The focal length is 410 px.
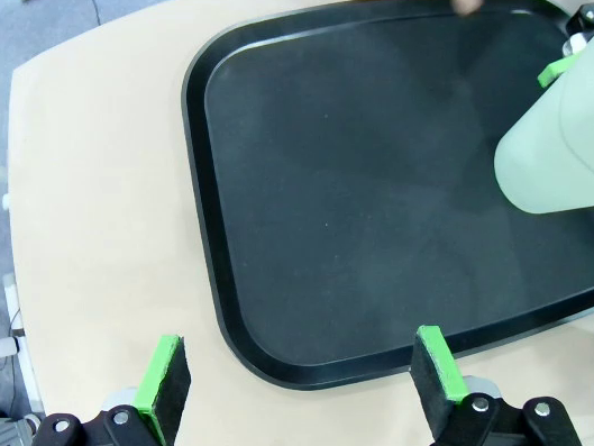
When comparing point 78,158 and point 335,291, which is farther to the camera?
point 78,158

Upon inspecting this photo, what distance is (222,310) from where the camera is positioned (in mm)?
260

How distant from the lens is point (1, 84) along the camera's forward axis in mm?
1357

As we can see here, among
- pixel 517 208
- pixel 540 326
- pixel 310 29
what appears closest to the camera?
pixel 540 326

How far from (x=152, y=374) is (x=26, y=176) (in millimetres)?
283

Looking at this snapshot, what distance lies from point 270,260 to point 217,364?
8.4cm

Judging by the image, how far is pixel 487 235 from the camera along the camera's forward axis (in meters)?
0.264

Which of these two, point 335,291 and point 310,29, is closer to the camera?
point 335,291

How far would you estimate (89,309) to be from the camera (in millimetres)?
284

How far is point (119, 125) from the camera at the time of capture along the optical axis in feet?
0.979

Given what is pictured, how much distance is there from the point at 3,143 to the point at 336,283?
1.643 m

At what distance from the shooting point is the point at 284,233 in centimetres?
27.5

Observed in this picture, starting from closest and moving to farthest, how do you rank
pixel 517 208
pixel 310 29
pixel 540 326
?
pixel 540 326 < pixel 517 208 < pixel 310 29

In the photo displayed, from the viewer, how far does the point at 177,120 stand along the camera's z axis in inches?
11.61

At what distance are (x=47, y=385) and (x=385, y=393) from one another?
0.275 m

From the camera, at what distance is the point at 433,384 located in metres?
0.111

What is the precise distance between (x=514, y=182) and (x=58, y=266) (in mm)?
345

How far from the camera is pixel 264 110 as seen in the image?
0.285 m

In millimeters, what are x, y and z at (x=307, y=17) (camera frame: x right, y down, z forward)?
(8, -157, 284)

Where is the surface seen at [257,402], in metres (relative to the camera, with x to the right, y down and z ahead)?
(-0.028, 0.127, 0.268)

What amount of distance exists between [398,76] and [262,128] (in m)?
0.107

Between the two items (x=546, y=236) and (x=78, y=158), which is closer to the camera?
(x=546, y=236)

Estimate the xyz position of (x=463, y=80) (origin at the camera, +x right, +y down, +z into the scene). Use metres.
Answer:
(0.125, -0.108, 0.278)
